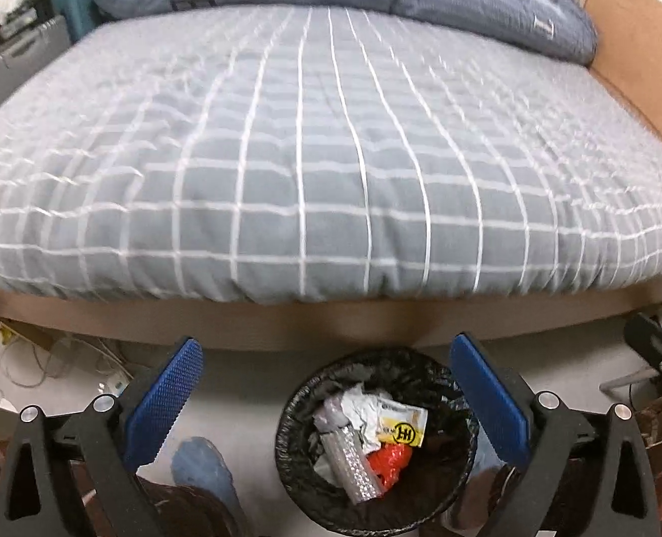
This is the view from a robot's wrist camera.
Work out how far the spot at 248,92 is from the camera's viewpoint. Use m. 0.288 metres.
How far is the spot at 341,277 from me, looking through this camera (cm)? 22.6 centimetres.
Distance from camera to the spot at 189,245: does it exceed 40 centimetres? No.
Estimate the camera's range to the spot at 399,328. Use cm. 36.2 centimetres.
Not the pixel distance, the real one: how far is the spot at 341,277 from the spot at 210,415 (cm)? 54.7 centimetres.
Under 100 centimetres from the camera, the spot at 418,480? Yes.
